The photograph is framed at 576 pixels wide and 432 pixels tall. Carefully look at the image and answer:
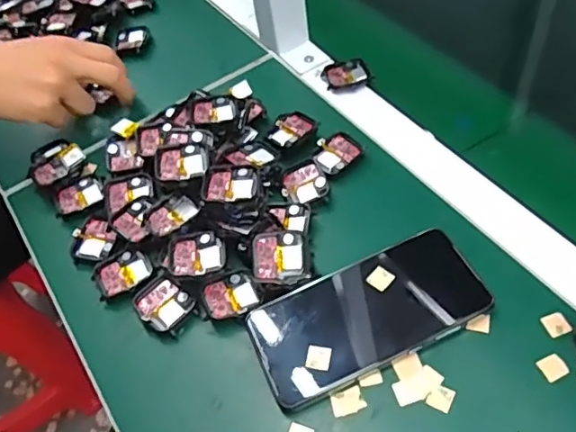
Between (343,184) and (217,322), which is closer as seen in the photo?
(217,322)

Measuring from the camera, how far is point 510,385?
1.158 ft

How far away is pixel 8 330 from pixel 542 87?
974 millimetres

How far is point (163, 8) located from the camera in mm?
670

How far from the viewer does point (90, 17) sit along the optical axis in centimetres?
64.5

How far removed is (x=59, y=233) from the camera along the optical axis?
1.573ft

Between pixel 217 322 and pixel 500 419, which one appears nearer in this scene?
pixel 500 419

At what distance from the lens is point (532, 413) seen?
0.341 m

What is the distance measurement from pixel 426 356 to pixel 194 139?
25.8 centimetres

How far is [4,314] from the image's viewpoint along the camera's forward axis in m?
0.901

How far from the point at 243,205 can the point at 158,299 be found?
0.318ft

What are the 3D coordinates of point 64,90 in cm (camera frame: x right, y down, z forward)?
(-20.1, -11.3, 50.7)

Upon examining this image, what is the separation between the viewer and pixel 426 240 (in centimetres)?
41.3

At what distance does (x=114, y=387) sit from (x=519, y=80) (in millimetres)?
803

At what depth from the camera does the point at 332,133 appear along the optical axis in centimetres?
49.8

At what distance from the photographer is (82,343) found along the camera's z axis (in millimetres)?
421

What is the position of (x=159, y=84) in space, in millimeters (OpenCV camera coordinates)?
(-138, -142, 602)

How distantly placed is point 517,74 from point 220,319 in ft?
2.345

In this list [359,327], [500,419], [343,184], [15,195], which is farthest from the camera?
[15,195]

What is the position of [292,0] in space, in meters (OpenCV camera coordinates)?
(0.004, -0.215, 0.552)

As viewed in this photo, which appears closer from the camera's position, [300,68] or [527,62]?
[300,68]

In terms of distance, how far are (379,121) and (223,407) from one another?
0.983 feet

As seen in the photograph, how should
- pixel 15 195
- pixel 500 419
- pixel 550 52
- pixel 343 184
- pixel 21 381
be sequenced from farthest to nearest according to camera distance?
pixel 21 381 > pixel 550 52 > pixel 15 195 > pixel 343 184 > pixel 500 419
